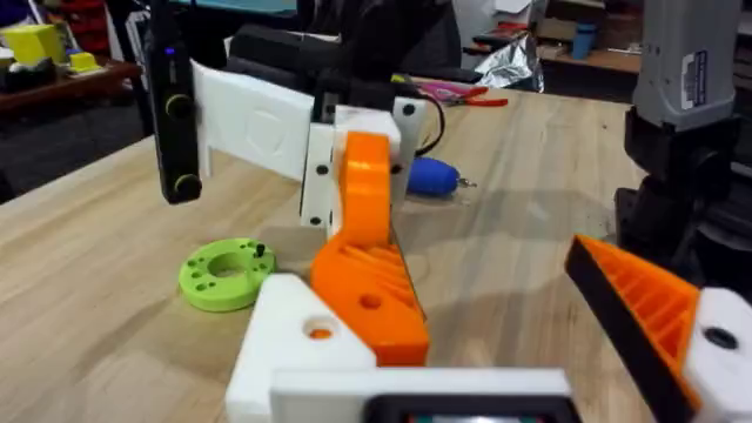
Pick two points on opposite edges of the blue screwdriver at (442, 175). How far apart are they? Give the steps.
Physical size: about 4.2 cm
Edges: (442, 161), (442, 195)
Size in the image = 195 - 161 = 34 px
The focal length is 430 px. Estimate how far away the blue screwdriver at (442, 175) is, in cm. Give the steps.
Distance = focal length * physical size / size in the image = 430 * 4.2 / 34 = 53.1 cm
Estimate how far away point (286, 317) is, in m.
0.136
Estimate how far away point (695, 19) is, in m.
0.312
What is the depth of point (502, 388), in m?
0.101
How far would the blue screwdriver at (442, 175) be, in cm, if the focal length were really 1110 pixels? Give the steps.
Distance = focal length * physical size / size in the image = 1110 * 4.2 / 34 = 137.1 cm
